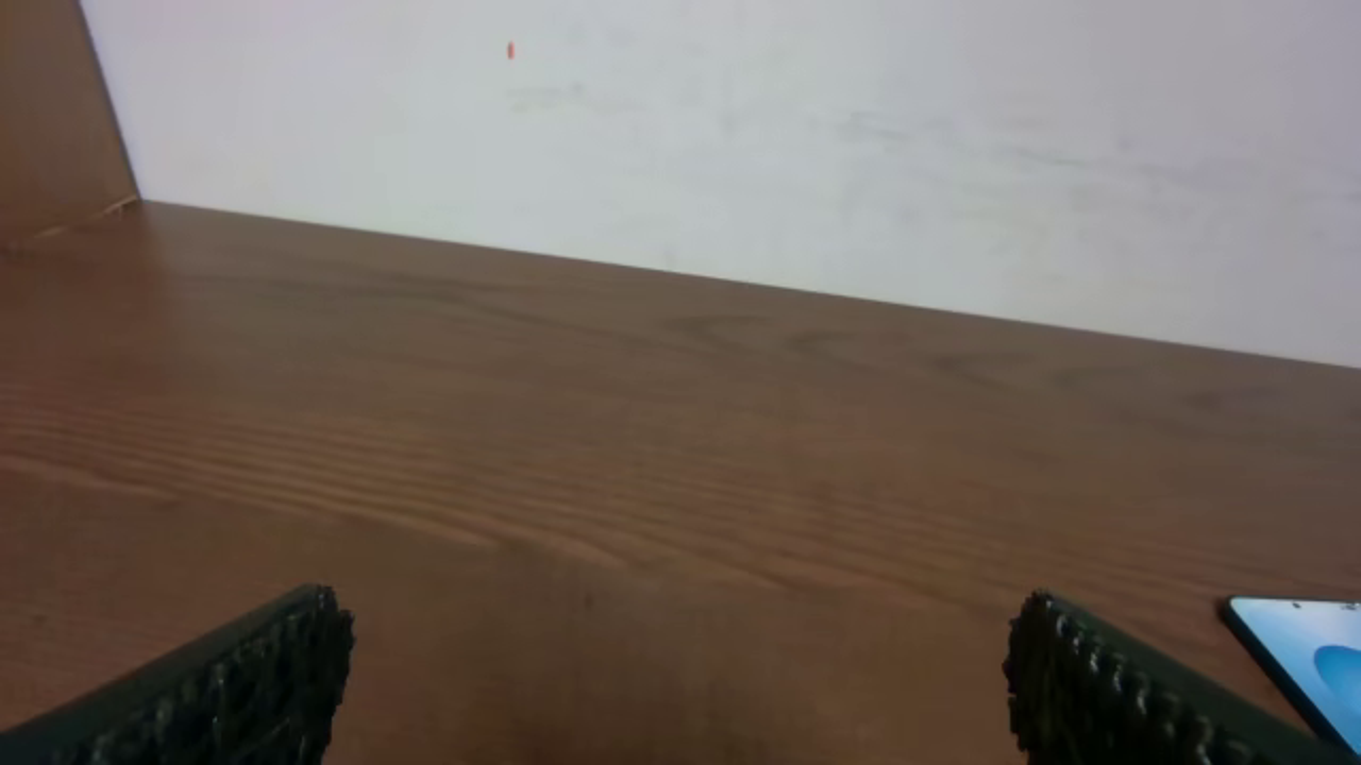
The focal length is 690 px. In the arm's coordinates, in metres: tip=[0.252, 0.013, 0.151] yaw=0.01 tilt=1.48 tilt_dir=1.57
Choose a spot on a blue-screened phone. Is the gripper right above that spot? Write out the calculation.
Blue-screened phone: at (1302, 634)
Where the gripper would land: below the image
Offset right in the image ≈ 0.302 m
Offset up in the image ≈ 0.145 m
Image right, in the arm's axes = (cos(yaw), sin(yaw)) = (cos(0.01), sin(0.01)) = (1.000, 0.010)
Image up, in the arm's axes = (-sin(yaw), cos(yaw)) = (-0.010, 1.000)
Move = offset right · image right + offset up · image up = 0.302 · (1.000, 0.010) + 0.145 · (-0.010, 1.000) = (0.301, 0.148) m
Goal = tip + move = (0.252, 0.013) + (0.301, 0.148) = (0.553, 0.161) m
Distance to move = √(0.301² + 0.148²) = 0.335 m
Lined up (within 0.02 m)? 0.335 ≥ 0.02, so no
